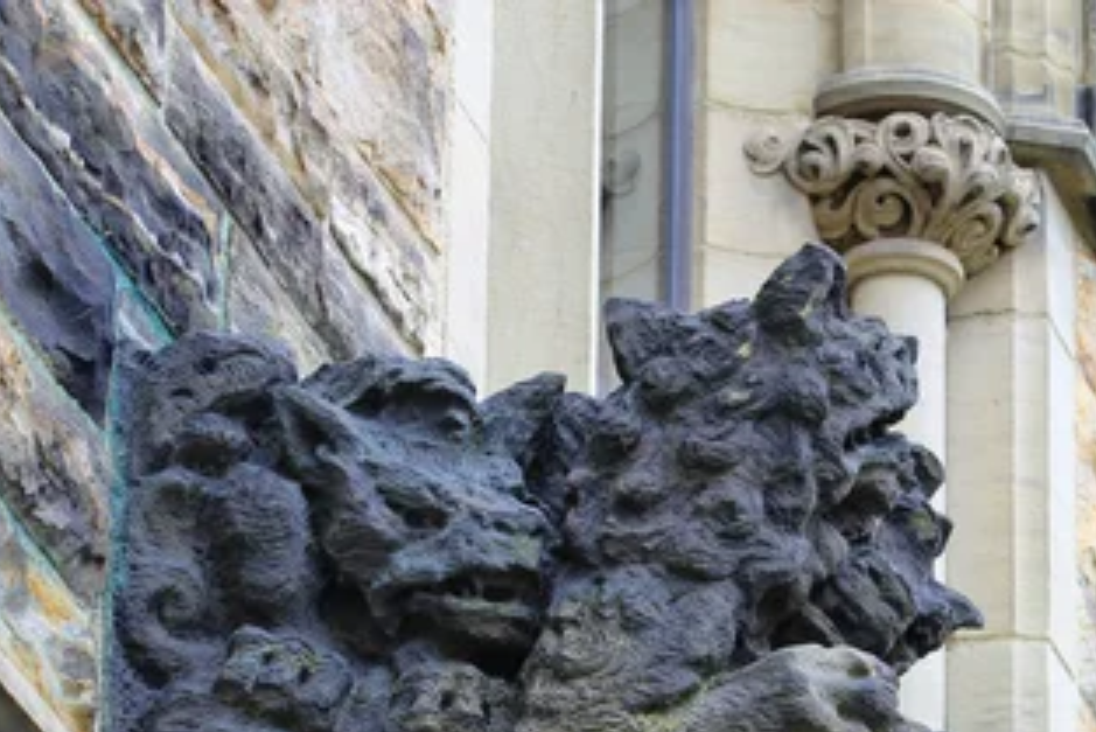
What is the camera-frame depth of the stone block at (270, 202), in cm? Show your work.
Opposite edges: (170, 47), (383, 348)
Real span across the view ≈ 29.3 cm
Span in pixels = √((383 − 170)² + (348 − 47)²) = 369 px
Focal length ≈ 9940 px
Distance = focal length × real span / span in pixels = 9940 × 29.3 / 369 = 789.3 cm
